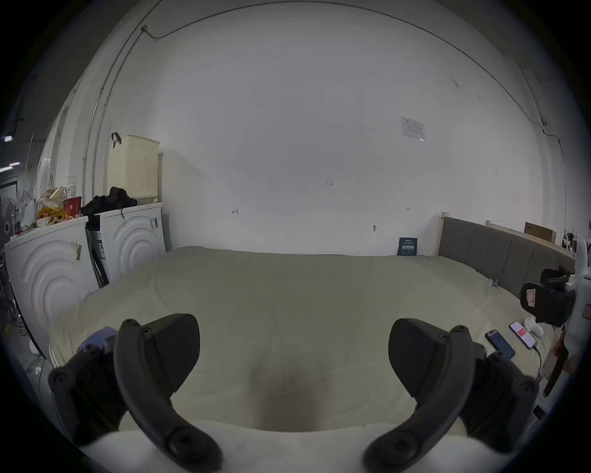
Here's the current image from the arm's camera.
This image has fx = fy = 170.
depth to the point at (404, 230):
115.2 centimetres
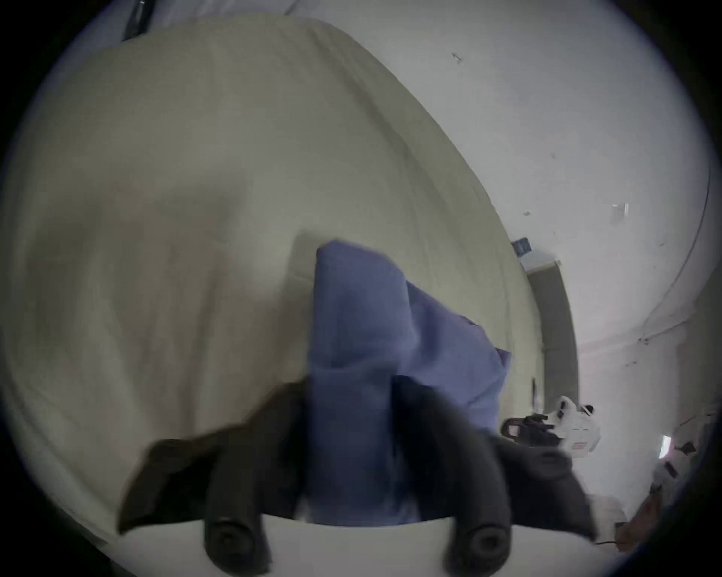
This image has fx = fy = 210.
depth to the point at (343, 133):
19.3 centimetres
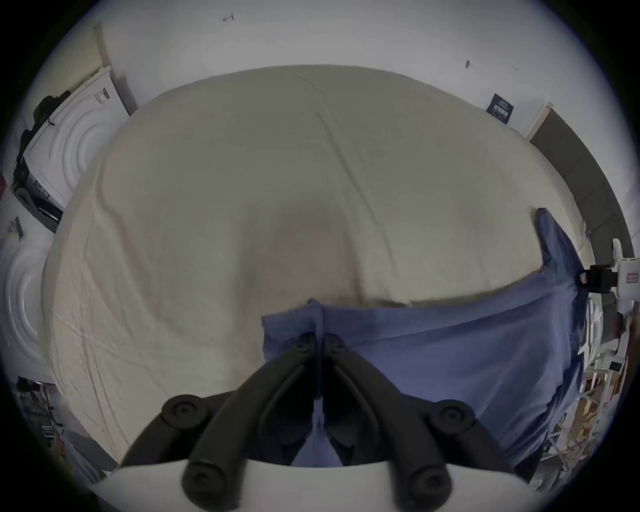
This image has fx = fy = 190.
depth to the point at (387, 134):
24.0 centimetres
